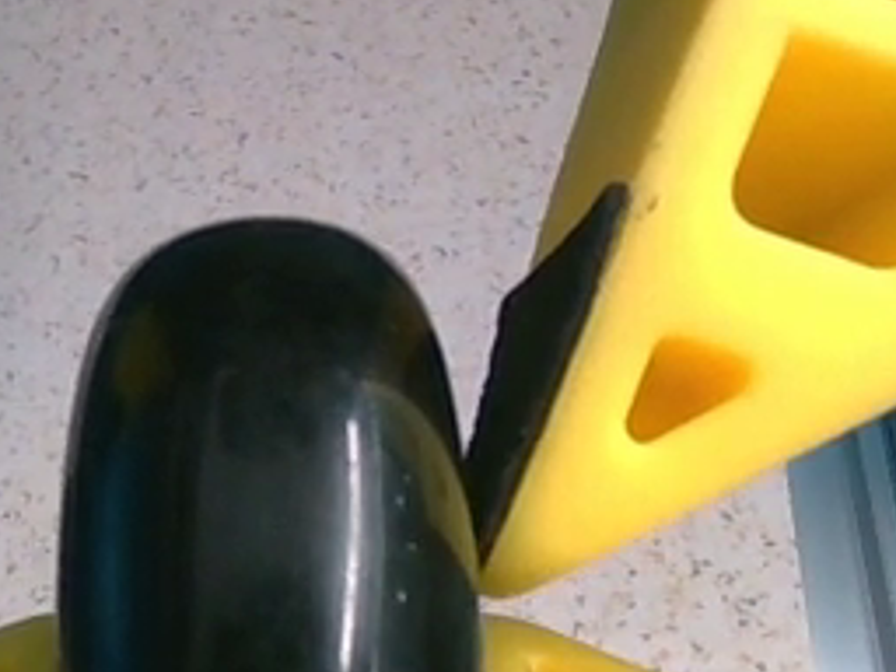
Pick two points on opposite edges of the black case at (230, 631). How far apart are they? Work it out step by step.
Physical size ≈ 1.9 cm
Endpoints: (57, 631), (481, 631)
Size in the image = 481 - 57 = 424 px
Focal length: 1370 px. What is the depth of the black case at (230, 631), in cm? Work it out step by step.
Depth = focal length · physical size / size in the image = 1370 · 1.9 / 424 = 6.1 cm
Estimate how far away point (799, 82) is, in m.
0.070
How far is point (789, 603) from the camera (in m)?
0.388
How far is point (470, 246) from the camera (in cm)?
48.8
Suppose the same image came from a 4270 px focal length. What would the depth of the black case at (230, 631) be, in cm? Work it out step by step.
Depth = focal length · physical size / size in the image = 4270 · 1.9 / 424 = 19.1 cm
